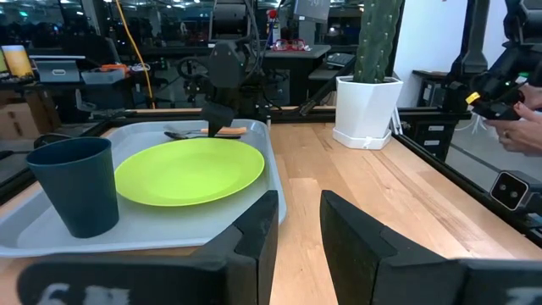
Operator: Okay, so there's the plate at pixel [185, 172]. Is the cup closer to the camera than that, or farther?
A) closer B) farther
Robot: A
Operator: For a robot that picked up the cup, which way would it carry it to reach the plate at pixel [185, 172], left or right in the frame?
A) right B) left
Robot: A
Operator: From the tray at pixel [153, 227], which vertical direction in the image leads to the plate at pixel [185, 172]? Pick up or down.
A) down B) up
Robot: B
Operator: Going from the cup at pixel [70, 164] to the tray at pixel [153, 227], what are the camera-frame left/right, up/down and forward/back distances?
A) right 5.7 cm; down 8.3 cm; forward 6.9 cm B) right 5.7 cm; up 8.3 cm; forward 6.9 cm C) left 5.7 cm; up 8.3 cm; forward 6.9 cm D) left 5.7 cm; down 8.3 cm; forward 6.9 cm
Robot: A
